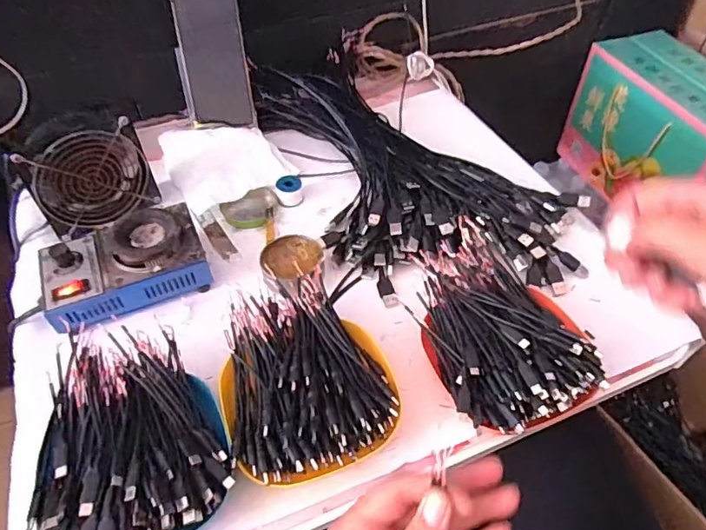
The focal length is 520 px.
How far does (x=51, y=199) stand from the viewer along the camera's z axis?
547 millimetres

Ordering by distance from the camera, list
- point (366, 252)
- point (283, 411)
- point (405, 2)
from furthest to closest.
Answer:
1. point (405, 2)
2. point (366, 252)
3. point (283, 411)

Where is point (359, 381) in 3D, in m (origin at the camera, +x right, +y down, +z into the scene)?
(0.006, 0.095, 0.413)

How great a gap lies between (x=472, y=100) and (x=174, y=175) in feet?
2.871

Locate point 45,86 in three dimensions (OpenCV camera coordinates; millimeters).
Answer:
(-372, -215, 654)

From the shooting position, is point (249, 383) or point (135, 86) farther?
point (135, 86)

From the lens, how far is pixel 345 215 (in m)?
0.588

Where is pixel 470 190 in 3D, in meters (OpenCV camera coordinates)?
(0.130, -0.081, 0.571)

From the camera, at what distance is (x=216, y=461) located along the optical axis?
0.375 meters

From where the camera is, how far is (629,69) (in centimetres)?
88.7

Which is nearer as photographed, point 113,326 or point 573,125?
point 113,326

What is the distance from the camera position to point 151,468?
1.153ft

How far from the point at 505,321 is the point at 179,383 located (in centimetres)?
27.4

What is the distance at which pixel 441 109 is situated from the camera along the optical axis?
0.733 m

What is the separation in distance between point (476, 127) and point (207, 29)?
0.361m

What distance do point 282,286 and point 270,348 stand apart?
0.078 m

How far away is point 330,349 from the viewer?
0.429 metres

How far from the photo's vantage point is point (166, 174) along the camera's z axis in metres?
0.648

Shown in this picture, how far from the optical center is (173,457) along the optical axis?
0.363 meters

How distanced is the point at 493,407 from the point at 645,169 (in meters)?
0.708

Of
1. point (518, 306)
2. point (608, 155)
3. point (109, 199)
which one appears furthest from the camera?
point (608, 155)

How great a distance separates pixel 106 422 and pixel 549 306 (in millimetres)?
388

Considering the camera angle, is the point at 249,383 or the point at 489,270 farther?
the point at 489,270
